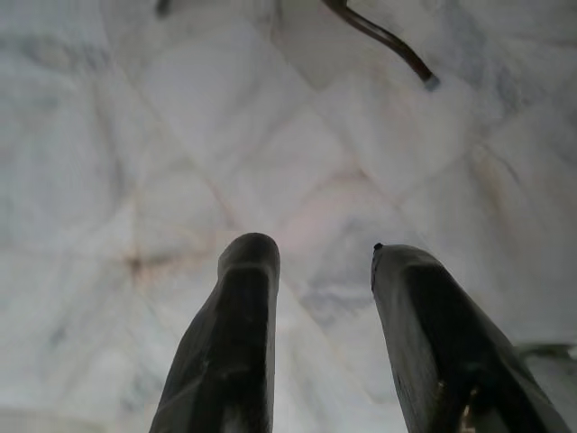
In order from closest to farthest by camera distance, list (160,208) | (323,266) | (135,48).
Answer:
(323,266), (160,208), (135,48)

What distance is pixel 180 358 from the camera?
0.230 feet

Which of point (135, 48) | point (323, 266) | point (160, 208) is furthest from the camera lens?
point (135, 48)

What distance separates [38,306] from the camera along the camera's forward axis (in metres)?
0.794

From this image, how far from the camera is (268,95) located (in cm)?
80.1

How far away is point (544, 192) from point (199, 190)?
2.361ft

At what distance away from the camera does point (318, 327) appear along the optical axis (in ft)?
2.199

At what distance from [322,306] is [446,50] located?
0.609 meters

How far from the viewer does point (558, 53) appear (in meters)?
0.802

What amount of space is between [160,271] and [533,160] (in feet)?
2.647

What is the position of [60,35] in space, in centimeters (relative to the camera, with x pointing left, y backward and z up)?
(56.3, -89.1, 43.9)

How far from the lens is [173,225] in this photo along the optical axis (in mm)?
763

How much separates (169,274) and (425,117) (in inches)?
24.07

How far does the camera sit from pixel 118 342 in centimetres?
73.6

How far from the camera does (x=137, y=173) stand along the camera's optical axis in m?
0.803

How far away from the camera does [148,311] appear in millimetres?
732

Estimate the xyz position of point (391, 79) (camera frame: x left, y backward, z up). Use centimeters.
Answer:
(-21.2, -77.5, 28.7)

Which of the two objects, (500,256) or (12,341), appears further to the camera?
(12,341)

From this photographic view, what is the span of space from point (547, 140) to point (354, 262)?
19.77 inches

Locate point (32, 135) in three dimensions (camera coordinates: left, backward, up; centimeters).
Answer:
(61.0, -85.7, 18.7)

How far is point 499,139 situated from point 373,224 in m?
0.338

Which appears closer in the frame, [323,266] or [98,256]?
[323,266]

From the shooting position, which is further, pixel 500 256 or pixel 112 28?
pixel 112 28
